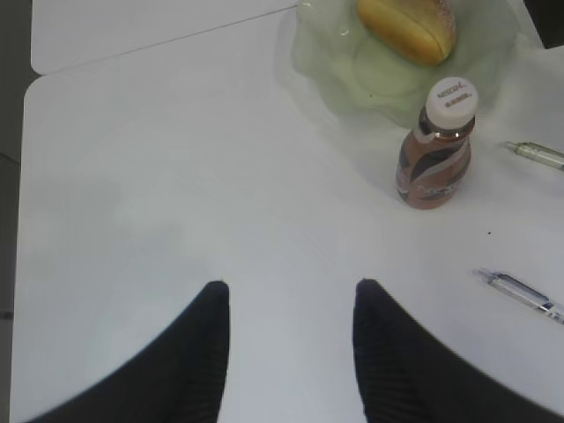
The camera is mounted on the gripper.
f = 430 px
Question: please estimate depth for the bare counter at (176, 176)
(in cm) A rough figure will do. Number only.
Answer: 49

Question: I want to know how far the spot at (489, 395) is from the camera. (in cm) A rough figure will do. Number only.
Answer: 7

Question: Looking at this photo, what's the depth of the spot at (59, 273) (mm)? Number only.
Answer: 482

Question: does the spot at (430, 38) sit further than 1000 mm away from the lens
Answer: No.

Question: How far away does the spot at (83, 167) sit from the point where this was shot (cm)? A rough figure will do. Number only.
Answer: 52

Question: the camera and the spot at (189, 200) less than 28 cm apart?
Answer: No.

